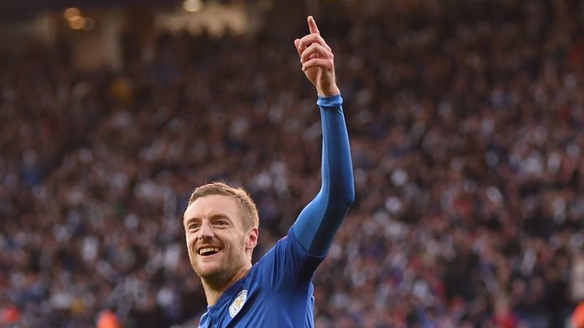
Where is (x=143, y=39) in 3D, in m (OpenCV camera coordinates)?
(-3.67, -3.09, 30.27)

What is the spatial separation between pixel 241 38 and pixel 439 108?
703cm

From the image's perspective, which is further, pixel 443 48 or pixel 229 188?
pixel 443 48

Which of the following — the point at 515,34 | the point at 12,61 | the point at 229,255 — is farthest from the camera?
the point at 12,61

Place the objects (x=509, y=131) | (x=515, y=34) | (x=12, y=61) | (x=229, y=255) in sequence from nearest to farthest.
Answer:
(x=229, y=255), (x=509, y=131), (x=515, y=34), (x=12, y=61)

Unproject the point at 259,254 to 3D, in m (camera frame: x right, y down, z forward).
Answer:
(-0.48, 1.35, 18.24)

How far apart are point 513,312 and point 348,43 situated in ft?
34.0

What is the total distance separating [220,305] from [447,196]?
48.7 ft

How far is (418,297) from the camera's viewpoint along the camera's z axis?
16.0m

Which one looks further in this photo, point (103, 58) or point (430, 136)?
point (103, 58)

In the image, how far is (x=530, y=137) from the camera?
61.0 ft

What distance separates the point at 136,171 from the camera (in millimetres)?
22719

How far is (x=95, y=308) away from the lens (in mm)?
19002

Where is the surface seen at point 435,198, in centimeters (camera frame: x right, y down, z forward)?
(216, 52, 1836)

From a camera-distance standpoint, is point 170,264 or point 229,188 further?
point 170,264

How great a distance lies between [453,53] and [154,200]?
20.3 feet

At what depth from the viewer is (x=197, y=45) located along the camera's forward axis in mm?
27292

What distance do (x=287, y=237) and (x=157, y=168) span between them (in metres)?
19.6

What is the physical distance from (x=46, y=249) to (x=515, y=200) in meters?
8.25

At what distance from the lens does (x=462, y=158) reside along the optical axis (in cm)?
1924

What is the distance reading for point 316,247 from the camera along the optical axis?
3.36 metres

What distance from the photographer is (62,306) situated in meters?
19.4

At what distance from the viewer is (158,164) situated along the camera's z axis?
22.9 m
